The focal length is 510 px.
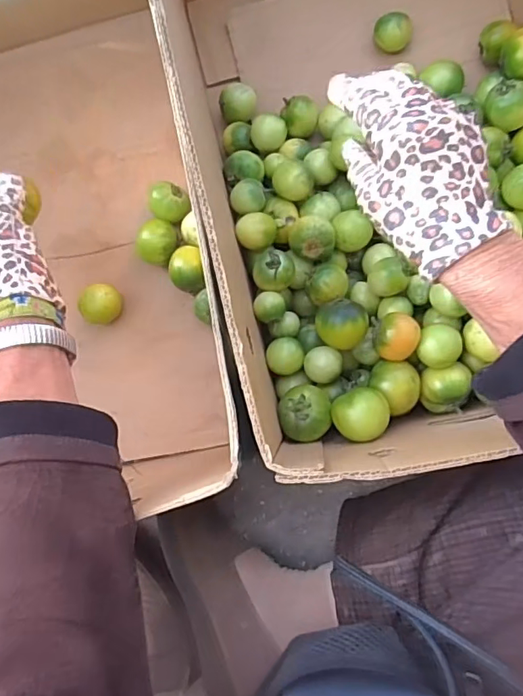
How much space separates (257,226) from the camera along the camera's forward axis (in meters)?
0.46

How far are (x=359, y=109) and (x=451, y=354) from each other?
226 mm

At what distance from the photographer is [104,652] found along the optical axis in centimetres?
26.5

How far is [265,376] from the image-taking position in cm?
45.8

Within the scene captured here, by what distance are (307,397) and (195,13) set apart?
18.03 inches

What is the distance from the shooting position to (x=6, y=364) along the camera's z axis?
1.113ft

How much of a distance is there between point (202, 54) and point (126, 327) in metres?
0.32

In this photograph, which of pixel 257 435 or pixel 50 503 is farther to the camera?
pixel 257 435

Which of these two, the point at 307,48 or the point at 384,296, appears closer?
the point at 384,296

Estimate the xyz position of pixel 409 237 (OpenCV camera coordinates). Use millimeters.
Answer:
(87, -65, 300)

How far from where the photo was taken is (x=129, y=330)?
0.55 meters

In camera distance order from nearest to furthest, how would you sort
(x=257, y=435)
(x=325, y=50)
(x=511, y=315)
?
1. (x=511, y=315)
2. (x=257, y=435)
3. (x=325, y=50)

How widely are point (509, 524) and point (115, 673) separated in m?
0.27

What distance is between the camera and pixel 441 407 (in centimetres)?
45.5

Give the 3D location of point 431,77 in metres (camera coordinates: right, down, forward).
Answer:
(0.172, -0.274, 0.512)

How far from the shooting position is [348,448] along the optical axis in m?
0.40

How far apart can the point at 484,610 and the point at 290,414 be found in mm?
197

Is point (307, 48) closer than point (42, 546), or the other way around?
point (42, 546)

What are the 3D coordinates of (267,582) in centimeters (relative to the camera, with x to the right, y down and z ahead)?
(0.6, 20.4, 44.7)

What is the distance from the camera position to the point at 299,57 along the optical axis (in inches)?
22.50

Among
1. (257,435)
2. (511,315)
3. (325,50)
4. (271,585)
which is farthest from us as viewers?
(325,50)

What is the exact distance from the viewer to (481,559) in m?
0.37

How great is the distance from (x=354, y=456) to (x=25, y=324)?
25.1 cm
